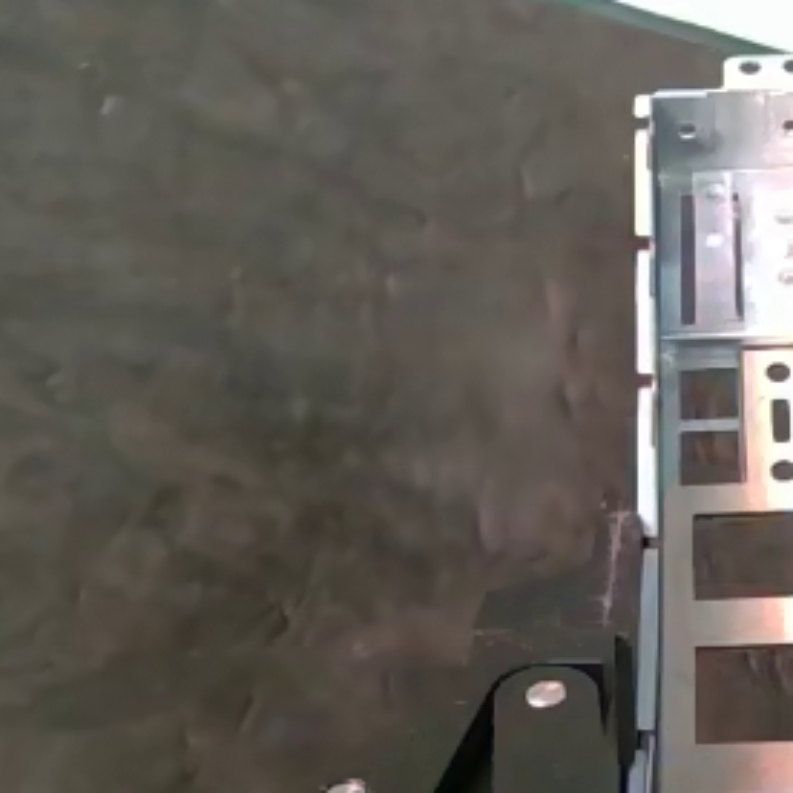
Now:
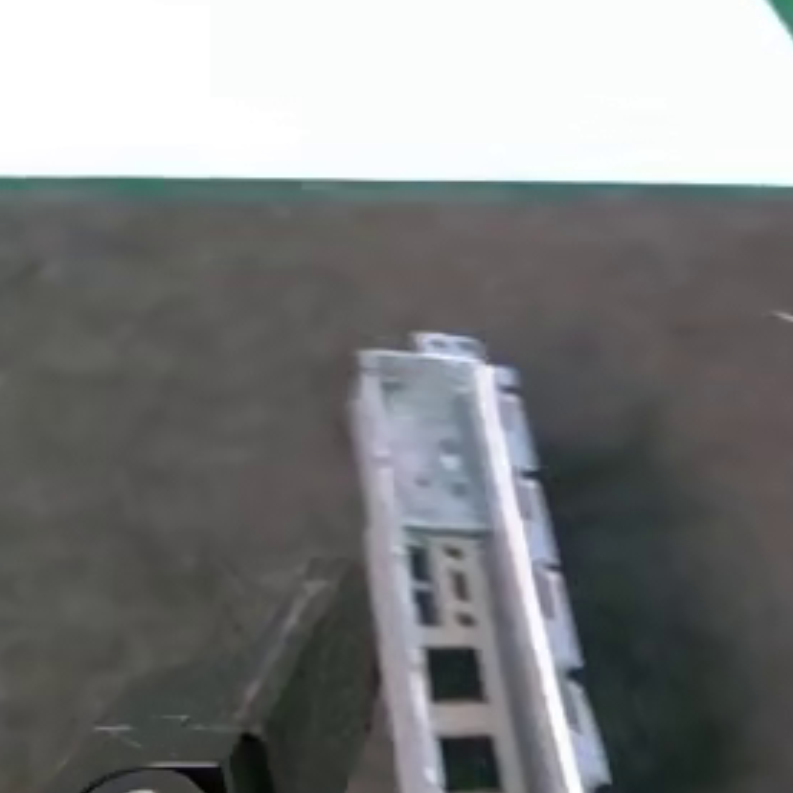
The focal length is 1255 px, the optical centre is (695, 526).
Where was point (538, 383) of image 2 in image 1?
hidden
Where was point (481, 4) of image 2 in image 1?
out of view
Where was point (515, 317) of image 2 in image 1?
hidden
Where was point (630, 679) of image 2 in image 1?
out of view
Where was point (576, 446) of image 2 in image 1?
out of view
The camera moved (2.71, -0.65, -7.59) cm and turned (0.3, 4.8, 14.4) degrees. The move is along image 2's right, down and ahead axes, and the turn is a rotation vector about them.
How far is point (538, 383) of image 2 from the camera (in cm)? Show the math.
In image 1: hidden, so can't triangulate
Estimated depth ~ 31.9 cm
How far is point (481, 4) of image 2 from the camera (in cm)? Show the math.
In image 1: out of view, so can't triangulate
Estimated depth ~ 56.3 cm
